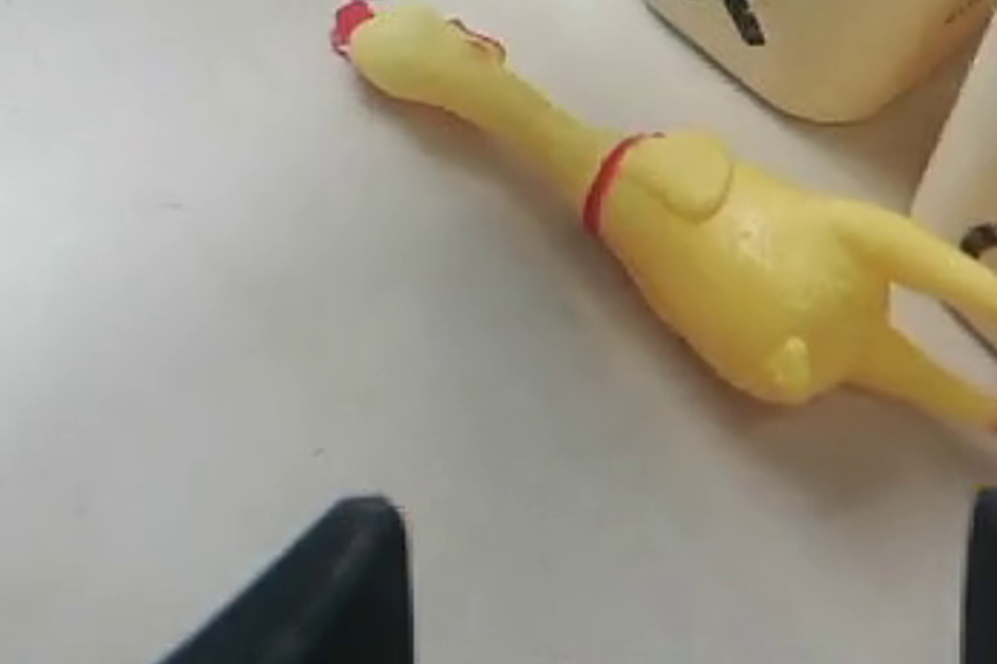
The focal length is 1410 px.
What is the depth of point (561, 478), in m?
0.536
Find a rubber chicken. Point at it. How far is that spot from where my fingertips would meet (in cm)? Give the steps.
Where the fingertips would meet: pixel (684, 590), depth ≈ 12.0 cm
Rubber chicken: pixel (774, 277), depth ≈ 51.6 cm
Ahead = object depth - fingertip depth = 51.6 - 12.0 = 39.6 cm
Right of the fingertips ≈ 3.1 cm
Down from the fingertips ≈ -0.9 cm
Distance = √(ahead² + right² + down²) = √(39.6² + 3.1² + (-0.9)²) = 39.7 cm
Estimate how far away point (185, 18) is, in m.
0.631
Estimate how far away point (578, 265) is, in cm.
59.6
